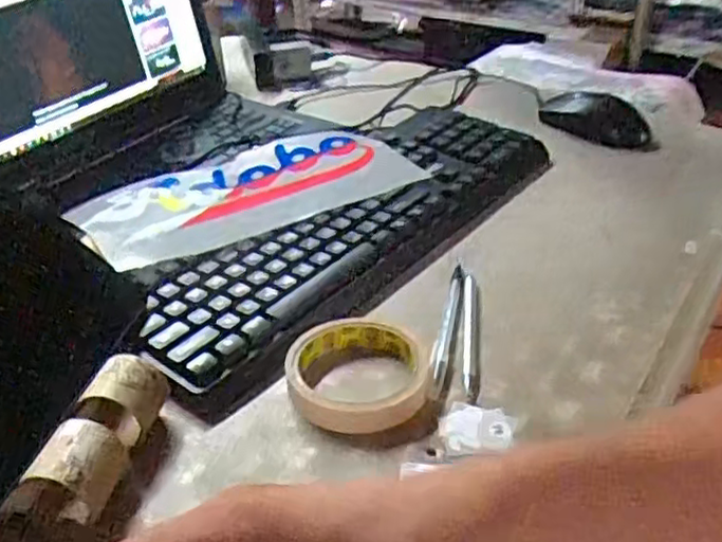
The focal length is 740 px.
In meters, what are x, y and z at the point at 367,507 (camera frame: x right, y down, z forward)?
(0.002, 0.070, 0.217)

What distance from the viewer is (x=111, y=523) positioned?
1.276ft

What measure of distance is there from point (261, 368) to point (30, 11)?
0.373 meters

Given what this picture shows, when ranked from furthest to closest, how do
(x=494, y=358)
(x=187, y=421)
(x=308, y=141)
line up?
(x=308, y=141), (x=494, y=358), (x=187, y=421)

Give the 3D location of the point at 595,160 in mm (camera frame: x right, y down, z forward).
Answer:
(230, -107, 753)

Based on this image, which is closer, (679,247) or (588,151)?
(679,247)

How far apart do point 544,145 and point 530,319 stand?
0.259 meters

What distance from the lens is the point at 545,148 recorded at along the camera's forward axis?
0.741 metres

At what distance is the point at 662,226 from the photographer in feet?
2.164

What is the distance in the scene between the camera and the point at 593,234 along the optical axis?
2.095ft

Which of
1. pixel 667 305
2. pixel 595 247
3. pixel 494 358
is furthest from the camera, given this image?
pixel 595 247

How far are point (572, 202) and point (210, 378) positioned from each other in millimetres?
380

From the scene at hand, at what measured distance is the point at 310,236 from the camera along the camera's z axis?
589mm

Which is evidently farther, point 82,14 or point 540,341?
point 82,14

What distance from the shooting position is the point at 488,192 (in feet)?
2.228

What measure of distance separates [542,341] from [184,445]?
0.253 m

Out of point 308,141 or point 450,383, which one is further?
point 308,141

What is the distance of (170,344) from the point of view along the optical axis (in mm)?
483

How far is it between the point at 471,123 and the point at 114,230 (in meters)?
0.373

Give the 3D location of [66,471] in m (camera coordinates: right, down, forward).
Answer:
(-0.150, 0.102, 0.364)

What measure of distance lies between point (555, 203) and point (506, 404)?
0.268 meters

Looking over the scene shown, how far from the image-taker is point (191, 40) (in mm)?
788

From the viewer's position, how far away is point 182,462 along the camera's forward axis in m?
0.427
